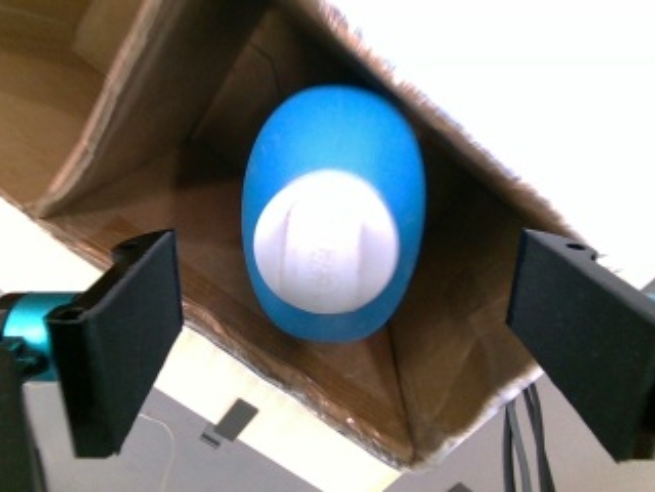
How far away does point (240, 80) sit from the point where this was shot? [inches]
roughly 10.7 inches
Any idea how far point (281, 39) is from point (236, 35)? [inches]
roughly 1.6 inches
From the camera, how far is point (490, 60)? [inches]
roughly 10.3 inches
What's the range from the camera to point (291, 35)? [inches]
roughly 10.2 inches
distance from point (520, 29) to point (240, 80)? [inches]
roughly 6.5 inches
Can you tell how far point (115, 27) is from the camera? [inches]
roughly 10.5 inches
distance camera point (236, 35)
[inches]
roughly 8.9 inches
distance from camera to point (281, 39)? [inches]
roughly 10.3 inches
